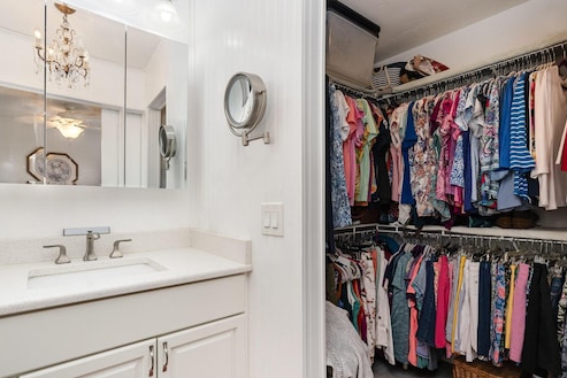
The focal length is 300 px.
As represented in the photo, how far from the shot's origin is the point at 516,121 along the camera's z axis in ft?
5.50

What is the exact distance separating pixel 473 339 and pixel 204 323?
153cm

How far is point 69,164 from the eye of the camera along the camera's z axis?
4.36ft

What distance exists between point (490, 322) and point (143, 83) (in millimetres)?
2293

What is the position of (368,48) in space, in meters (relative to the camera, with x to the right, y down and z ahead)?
(0.56, -0.94, 2.17)

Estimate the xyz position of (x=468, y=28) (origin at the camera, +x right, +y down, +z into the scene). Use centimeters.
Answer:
(129, -113, 236)

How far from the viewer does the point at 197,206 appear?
1743mm

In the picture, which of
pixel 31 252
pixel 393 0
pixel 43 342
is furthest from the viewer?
pixel 393 0

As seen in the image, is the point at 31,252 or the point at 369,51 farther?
the point at 369,51

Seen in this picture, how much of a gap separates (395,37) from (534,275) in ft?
6.04

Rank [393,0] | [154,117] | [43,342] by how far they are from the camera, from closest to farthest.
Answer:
[43,342]
[154,117]
[393,0]

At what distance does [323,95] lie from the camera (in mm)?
1157

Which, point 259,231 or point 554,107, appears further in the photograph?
point 554,107

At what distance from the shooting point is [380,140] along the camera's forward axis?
2.21 m

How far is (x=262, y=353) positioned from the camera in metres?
1.23

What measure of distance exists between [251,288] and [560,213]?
1889mm

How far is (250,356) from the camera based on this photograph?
1.29 m

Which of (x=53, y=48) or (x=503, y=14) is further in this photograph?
(x=503, y=14)

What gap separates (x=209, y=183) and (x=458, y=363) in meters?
1.85

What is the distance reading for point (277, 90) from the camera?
121cm

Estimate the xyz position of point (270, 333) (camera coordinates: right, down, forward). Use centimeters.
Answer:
(-6, 60, 119)

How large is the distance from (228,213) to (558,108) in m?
1.69

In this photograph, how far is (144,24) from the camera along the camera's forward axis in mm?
1663
